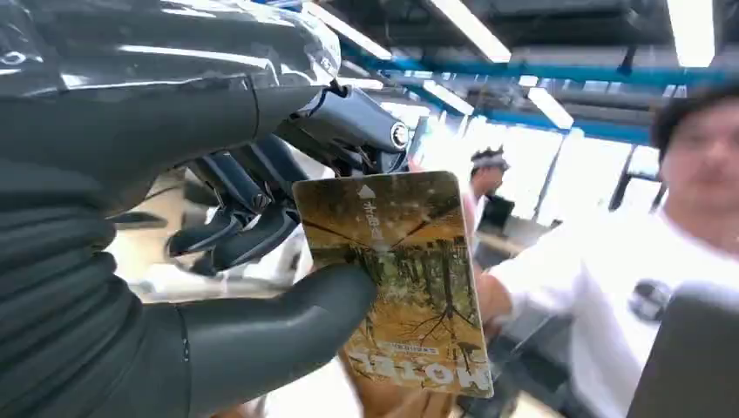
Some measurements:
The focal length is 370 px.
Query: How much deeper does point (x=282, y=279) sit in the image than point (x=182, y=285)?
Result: 4.7 inches
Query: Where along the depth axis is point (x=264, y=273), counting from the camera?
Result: 24.1 inches
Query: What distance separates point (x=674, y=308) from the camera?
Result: 6.6 inches
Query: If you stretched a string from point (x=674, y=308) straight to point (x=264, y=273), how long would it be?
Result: 21.7 inches
